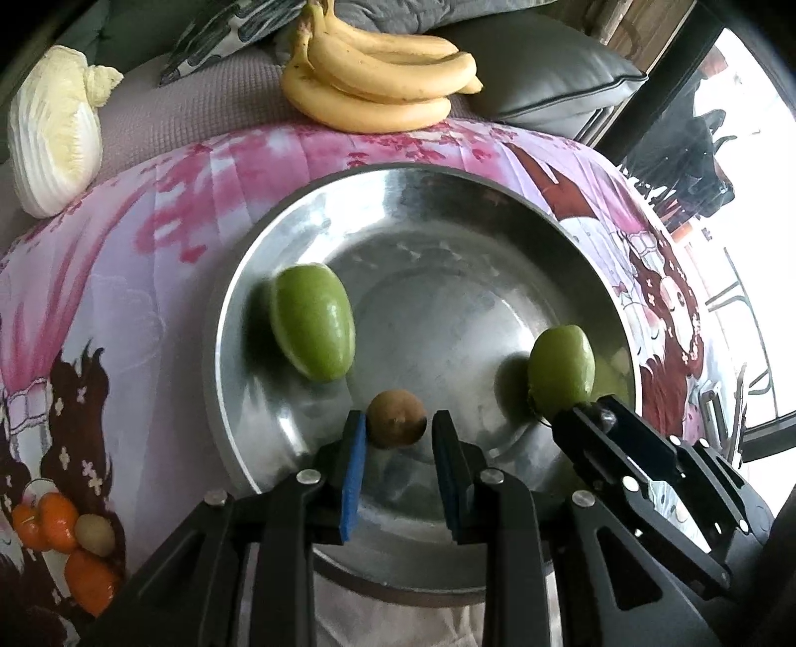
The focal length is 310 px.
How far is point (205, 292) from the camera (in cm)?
14.1
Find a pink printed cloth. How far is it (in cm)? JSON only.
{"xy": [149, 259], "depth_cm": 13.8}
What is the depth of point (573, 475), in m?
0.144
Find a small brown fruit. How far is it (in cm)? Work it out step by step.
Position in the image: (397, 419)
Endpoints: (394, 390), (399, 447)
Size in the image = √((399 - 394)² + (447 - 390)²) = 57 px
True size ≈ 2.3 cm
Distance from the camera = focal length · true size / size in the image = 310 · 2.3 / 57 = 12.5 cm
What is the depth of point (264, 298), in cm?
13.7
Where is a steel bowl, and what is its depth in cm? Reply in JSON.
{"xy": [234, 319], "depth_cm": 12.0}
